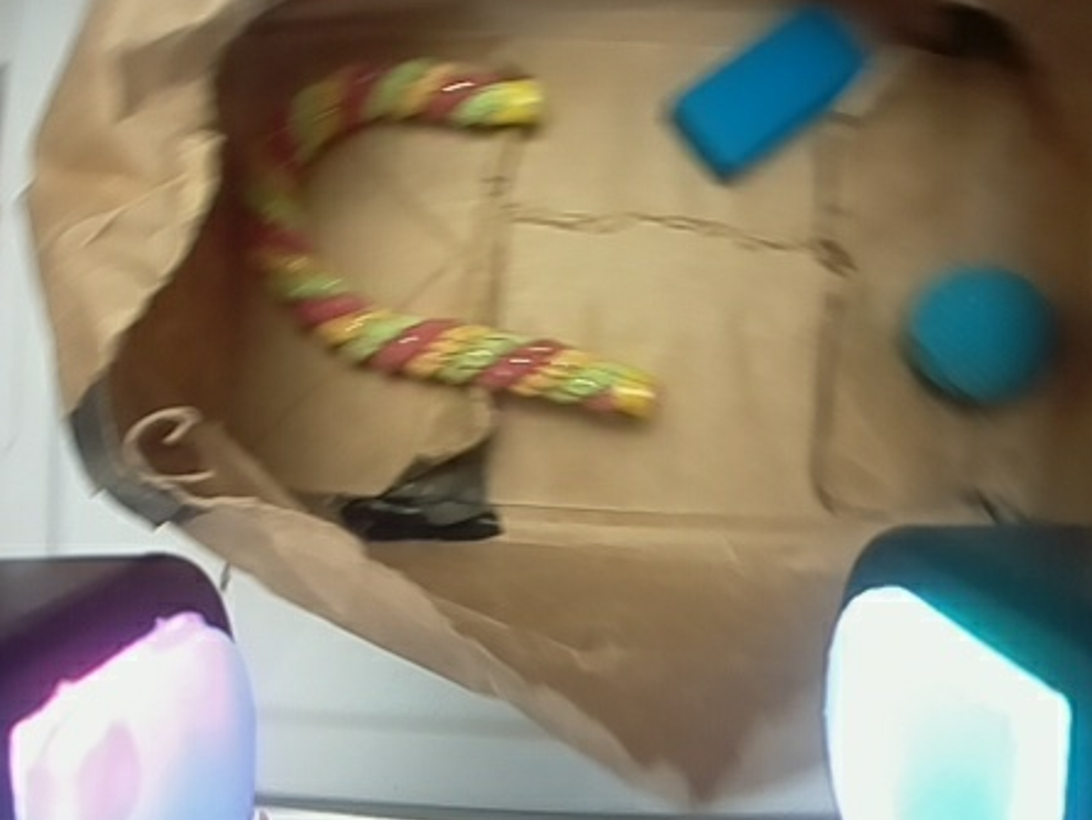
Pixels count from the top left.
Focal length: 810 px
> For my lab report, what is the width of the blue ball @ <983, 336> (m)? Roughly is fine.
0.04 metres
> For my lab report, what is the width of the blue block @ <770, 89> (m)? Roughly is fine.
0.03 metres
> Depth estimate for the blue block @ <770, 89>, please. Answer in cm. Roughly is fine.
24 centimetres
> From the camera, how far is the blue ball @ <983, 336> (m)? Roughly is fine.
0.22 metres
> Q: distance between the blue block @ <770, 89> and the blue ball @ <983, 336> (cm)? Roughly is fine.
10 centimetres
